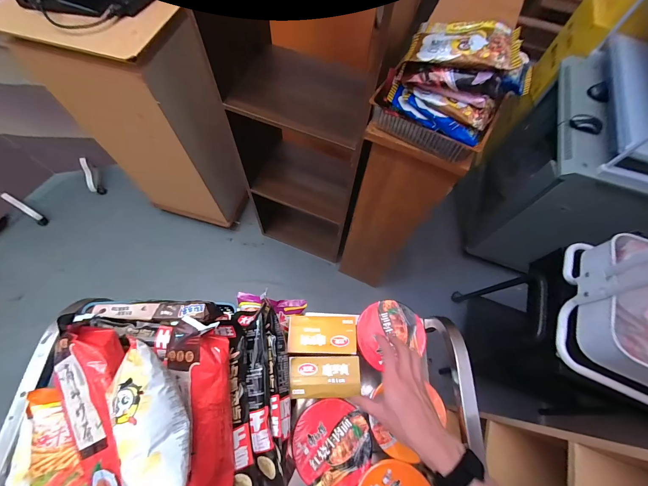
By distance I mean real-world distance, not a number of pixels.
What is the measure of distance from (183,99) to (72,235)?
945mm

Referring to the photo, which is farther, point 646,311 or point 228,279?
point 228,279

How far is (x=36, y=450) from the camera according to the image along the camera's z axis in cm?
38.8

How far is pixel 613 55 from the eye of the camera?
0.959 meters

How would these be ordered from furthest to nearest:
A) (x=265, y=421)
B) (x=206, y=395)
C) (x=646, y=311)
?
(x=646, y=311) > (x=265, y=421) > (x=206, y=395)

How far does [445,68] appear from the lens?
1.537 feet

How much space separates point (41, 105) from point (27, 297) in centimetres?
82.7

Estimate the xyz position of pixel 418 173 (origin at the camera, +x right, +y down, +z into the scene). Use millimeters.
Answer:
(214, -157, 644)

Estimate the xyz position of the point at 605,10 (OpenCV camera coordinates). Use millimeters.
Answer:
(1001, -826, 1013)

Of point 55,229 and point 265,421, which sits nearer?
point 265,421

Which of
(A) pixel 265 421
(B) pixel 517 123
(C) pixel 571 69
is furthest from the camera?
(B) pixel 517 123

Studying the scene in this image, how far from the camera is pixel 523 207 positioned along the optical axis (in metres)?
1.033

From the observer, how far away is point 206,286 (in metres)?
1.365

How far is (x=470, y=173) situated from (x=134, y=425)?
1723mm

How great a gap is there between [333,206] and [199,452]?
83.3 cm

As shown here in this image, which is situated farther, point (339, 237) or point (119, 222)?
point (119, 222)

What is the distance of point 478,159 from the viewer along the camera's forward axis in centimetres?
151.9

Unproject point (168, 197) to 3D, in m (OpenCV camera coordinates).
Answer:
(-0.678, -0.197, 1.240)

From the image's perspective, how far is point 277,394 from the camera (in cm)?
43.3

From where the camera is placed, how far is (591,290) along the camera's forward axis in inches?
24.62

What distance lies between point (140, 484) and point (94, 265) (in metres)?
1.409

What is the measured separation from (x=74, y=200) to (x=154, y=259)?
485mm

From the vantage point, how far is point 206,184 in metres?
1.176
